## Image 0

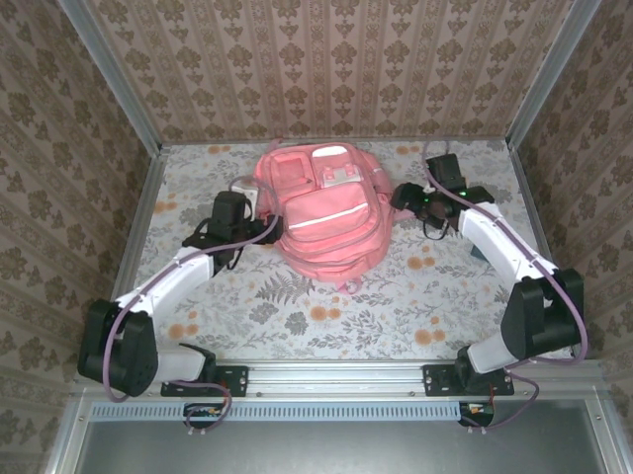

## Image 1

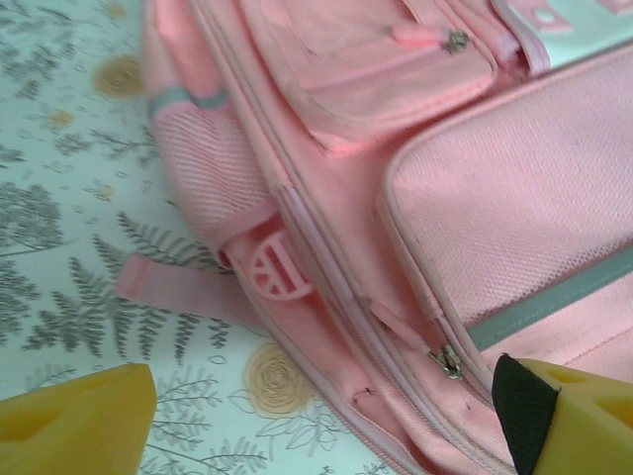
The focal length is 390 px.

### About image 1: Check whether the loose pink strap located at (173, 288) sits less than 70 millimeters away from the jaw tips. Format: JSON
{"answer": false}

